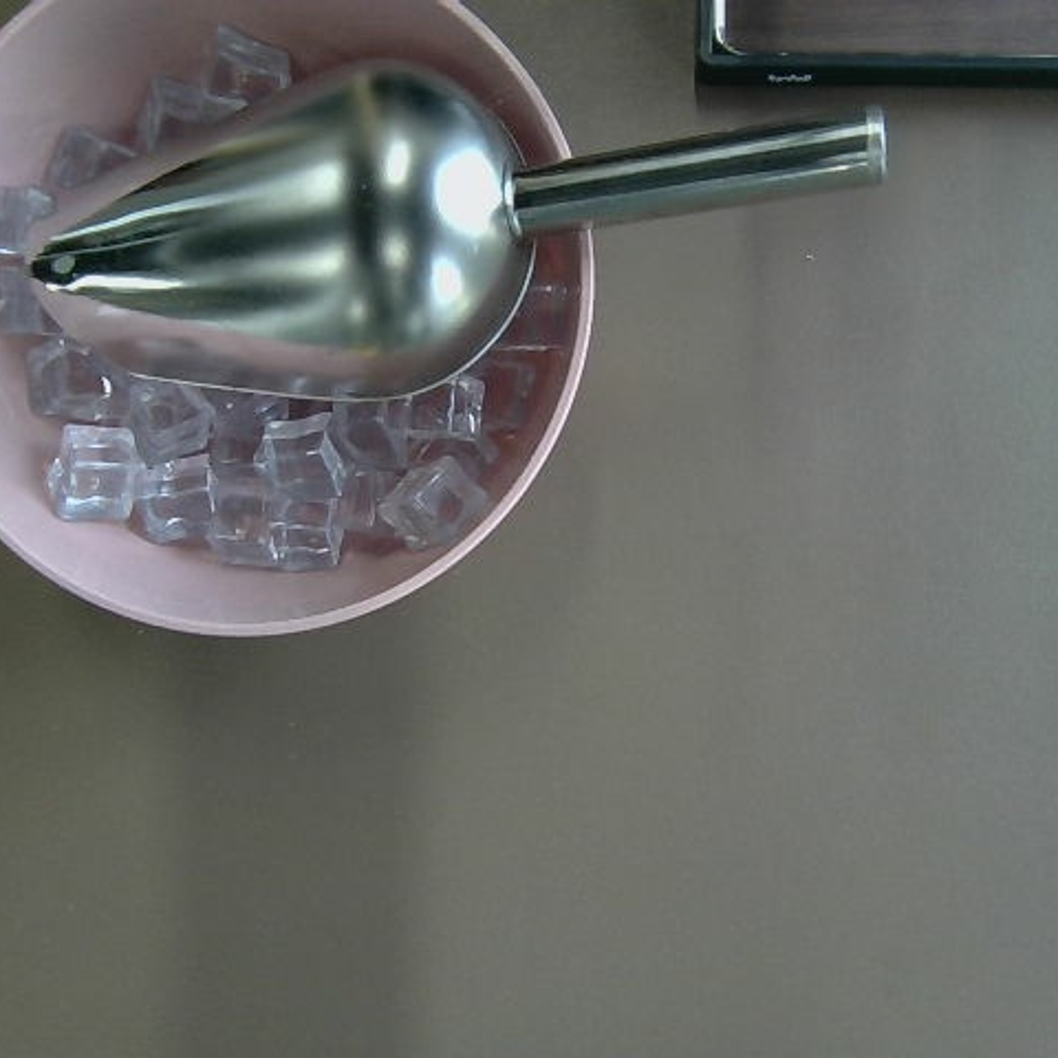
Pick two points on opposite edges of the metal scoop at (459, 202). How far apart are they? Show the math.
True span ~ 7.2 cm
Edge pixels: (399, 67), (510, 315)
Span in pixels = sqrt((510 - 399)**2 + (315 - 67)**2) = 272 px
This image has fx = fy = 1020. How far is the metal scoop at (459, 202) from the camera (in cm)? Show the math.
Depth = focal length * true span / span in pixels = 1020 * 7.2 / 272 = 27.0 cm
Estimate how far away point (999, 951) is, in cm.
37.9
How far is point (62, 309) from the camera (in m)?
0.30
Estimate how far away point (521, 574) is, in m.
0.38
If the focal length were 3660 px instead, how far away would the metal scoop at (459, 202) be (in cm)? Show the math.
Depth = focal length * true span / span in pixels = 3660 * 7.2 / 272 = 96.9 cm
